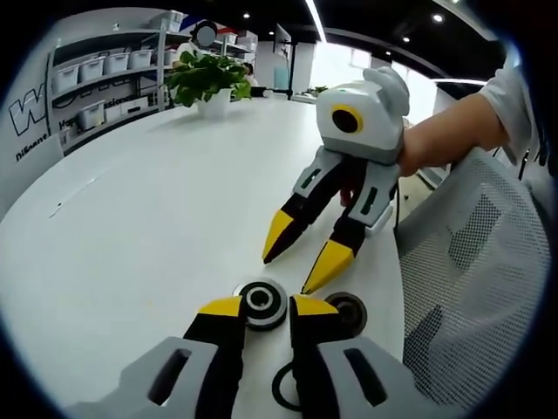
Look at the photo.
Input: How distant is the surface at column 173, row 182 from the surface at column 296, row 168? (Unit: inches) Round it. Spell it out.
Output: Nine inches.
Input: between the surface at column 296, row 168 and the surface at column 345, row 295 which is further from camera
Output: The surface at column 296, row 168.
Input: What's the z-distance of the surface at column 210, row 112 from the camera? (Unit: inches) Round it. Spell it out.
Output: Twenty-five inches.
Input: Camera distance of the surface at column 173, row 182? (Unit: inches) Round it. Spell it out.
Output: Ten inches.
